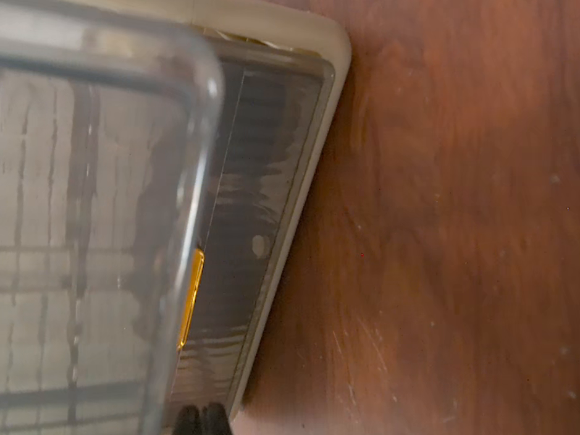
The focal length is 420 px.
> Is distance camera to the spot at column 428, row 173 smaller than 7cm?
Nope.
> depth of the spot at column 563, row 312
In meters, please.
Depth: 0.105m.
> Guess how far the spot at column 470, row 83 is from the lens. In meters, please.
It's roughly 0.123m from the lens.
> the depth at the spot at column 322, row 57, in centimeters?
It's 14.5cm away.
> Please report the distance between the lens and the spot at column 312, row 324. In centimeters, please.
Roughly 18.2cm.
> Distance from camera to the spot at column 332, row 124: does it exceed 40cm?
Nope.
